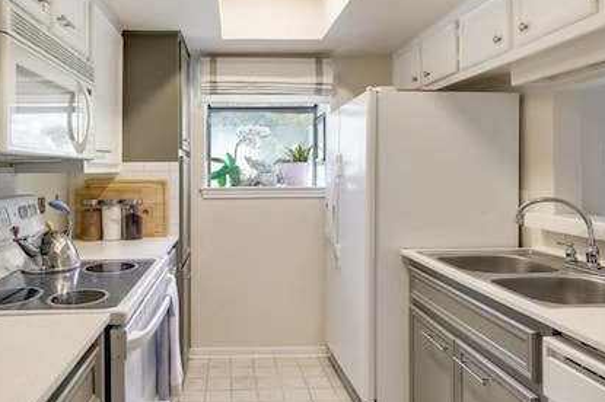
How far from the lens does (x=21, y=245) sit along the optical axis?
164 centimetres

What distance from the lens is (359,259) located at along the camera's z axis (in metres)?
2.51

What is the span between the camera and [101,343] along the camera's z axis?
1215mm

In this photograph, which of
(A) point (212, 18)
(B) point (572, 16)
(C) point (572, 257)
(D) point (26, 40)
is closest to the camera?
(D) point (26, 40)

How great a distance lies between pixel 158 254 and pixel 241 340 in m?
1.43

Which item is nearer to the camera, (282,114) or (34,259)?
(34,259)

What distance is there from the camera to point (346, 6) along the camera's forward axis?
2.37 metres

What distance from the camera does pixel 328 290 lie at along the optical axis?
326 cm

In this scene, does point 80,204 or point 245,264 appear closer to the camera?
point 80,204

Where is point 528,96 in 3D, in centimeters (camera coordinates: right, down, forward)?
(113, -53, 248)

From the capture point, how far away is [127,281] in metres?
1.62

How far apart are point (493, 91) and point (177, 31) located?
1.85 m

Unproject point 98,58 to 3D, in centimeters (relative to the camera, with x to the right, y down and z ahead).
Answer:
(-97, -68, 208)

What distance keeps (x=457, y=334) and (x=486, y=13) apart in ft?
4.61

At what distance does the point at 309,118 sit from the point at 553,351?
2.59 meters

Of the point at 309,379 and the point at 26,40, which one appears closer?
the point at 26,40

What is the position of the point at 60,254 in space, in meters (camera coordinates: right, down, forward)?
(-0.97, 0.21, 1.77)

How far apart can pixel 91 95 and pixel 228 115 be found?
5.34ft

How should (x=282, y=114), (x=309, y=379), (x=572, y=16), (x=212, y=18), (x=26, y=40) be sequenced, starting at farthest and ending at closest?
(x=282, y=114) > (x=309, y=379) > (x=212, y=18) > (x=572, y=16) > (x=26, y=40)

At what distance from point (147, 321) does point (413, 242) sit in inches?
54.6

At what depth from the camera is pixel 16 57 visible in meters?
1.16

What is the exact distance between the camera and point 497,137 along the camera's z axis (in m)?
2.44

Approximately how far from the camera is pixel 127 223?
2.57m
